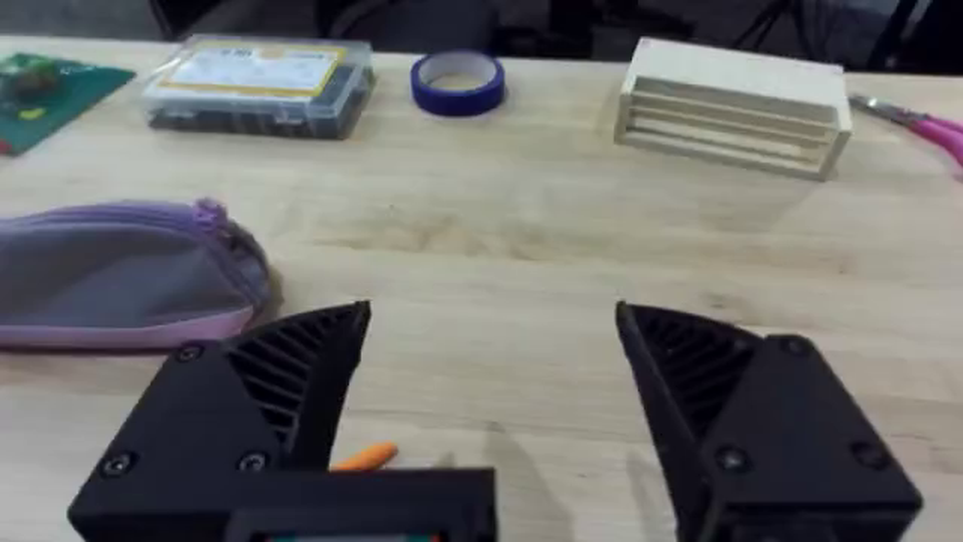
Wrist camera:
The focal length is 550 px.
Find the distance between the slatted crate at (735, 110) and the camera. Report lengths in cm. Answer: Maybe 48 cm.
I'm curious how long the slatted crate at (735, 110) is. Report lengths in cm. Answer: 19 cm, roughly.
